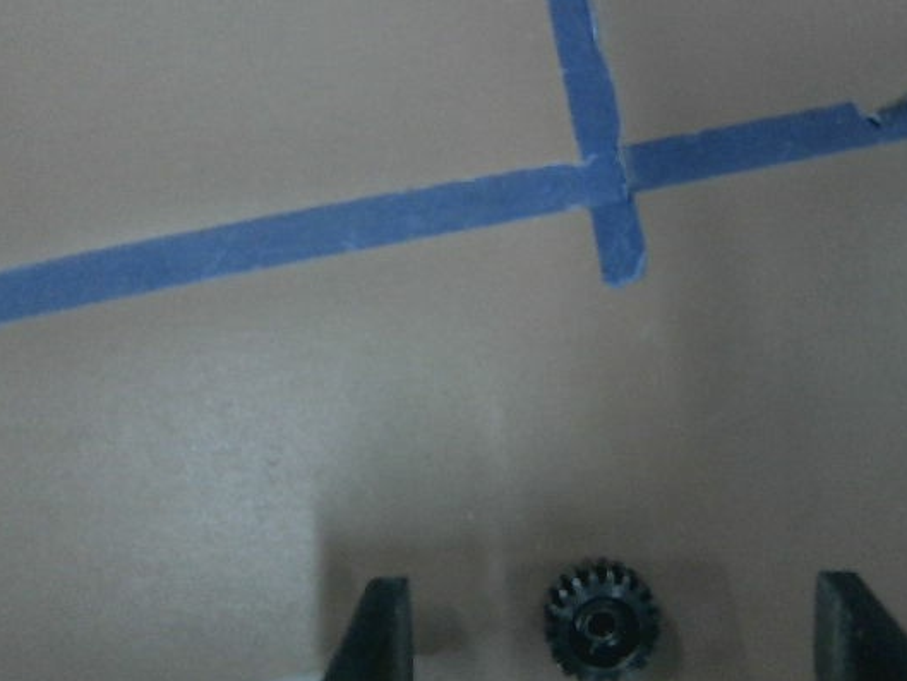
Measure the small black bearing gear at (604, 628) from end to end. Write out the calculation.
True size ≈ 2.3 cm
Edge pixels: (574, 568), (627, 674)
Size in pixels = sqrt((627 - 574)^2 + (674 - 568)^2) = 119 px
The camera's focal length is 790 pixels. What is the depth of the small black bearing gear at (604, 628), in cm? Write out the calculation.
Distance from the camera = focal length * true size / size in pixels = 790 * 2.3 / 119 = 15.3 cm
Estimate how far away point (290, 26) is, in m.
0.16
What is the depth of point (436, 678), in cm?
15.5
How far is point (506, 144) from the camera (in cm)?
16.0
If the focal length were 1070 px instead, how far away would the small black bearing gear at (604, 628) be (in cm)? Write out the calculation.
Distance from the camera = focal length * true size / size in pixels = 1070 * 2.3 / 119 = 20.7 cm
